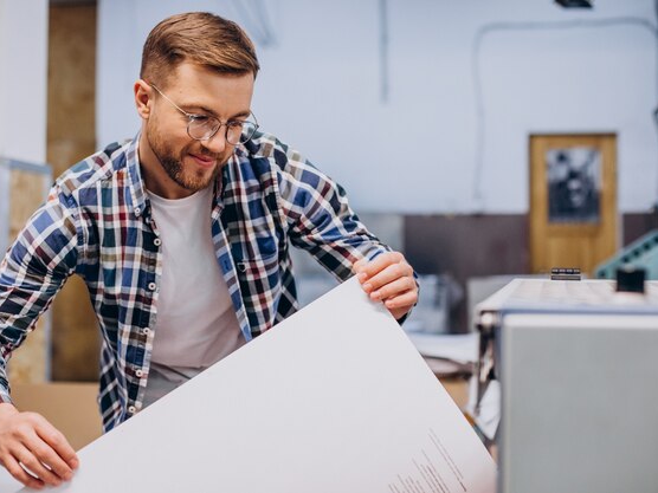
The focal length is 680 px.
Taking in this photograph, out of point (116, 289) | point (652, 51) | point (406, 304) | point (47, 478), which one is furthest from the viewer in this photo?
point (652, 51)

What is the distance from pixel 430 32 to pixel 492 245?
5.12 ft

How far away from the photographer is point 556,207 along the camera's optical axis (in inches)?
185

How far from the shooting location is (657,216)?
461cm

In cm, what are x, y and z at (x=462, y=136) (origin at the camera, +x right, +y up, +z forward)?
(93, 77, 472)

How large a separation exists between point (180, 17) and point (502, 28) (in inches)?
159

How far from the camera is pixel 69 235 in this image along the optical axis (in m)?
1.06

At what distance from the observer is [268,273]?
121cm

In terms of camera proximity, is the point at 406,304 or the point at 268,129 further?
the point at 268,129

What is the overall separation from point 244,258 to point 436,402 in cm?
60

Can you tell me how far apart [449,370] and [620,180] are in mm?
3415

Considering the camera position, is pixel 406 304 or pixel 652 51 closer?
pixel 406 304

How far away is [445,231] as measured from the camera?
4.72 metres

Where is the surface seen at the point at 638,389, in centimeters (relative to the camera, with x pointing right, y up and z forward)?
(20, -9, 43)

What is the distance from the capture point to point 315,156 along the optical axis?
4817mm

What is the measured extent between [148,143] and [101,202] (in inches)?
5.5

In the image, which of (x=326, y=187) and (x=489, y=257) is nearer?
(x=326, y=187)

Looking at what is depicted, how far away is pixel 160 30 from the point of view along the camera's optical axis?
1127 mm

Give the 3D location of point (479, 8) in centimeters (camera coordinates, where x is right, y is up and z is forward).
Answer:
(106, 166, 472)

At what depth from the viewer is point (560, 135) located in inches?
184

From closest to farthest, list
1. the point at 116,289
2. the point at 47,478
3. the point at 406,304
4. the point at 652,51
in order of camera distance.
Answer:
the point at 47,478, the point at 406,304, the point at 116,289, the point at 652,51

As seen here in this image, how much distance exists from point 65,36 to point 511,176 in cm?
336

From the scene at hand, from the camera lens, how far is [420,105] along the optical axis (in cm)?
473
